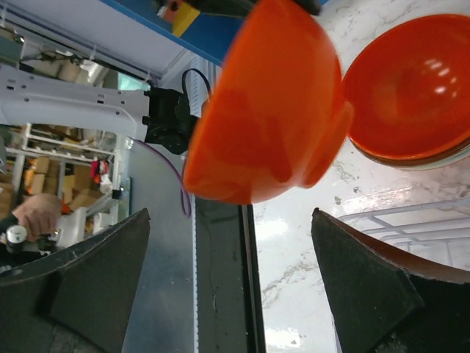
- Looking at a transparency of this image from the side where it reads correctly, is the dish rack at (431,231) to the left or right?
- right
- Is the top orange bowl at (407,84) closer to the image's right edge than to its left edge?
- yes
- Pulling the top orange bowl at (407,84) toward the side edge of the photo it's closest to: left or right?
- right
